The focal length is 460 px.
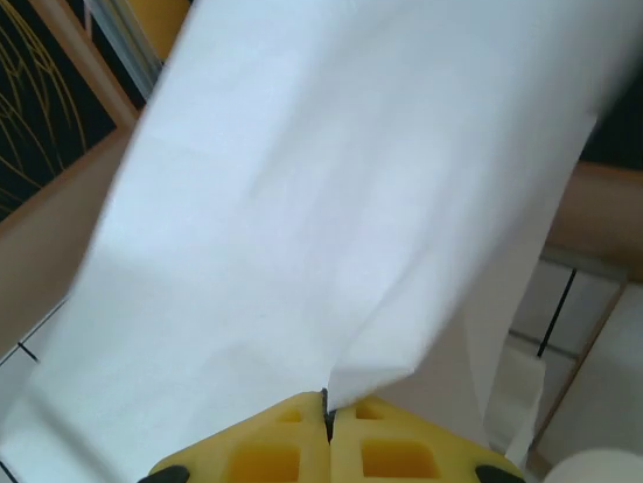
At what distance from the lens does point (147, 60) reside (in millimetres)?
732

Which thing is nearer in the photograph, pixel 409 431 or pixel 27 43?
pixel 409 431

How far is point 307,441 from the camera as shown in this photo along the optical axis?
0.069m

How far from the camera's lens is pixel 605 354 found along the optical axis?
0.397 metres

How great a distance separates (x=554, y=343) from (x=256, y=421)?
44.5cm

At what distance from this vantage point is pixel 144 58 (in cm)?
73.0

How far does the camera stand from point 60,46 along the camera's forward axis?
0.651 m

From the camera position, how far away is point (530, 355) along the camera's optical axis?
44.1cm

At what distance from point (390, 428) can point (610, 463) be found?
249 millimetres

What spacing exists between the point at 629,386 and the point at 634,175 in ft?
0.617

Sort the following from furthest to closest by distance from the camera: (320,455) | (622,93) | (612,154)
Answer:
1. (612,154)
2. (622,93)
3. (320,455)

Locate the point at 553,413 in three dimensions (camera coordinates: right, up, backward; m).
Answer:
(0.194, -0.144, -0.380)

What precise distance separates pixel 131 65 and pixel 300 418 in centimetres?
78.1

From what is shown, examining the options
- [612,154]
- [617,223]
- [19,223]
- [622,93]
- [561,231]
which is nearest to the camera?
[622,93]

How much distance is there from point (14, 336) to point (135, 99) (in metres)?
0.410

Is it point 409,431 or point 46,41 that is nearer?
point 409,431

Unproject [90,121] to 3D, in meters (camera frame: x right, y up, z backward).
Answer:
(-0.360, 0.186, -0.715)

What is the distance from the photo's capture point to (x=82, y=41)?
672 mm

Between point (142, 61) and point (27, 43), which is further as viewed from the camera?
point (142, 61)

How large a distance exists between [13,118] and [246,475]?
0.726 m

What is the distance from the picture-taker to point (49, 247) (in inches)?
28.09

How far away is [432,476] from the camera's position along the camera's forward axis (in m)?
0.066

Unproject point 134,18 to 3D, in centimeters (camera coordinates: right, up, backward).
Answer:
(-27.9, 33.4, -68.7)
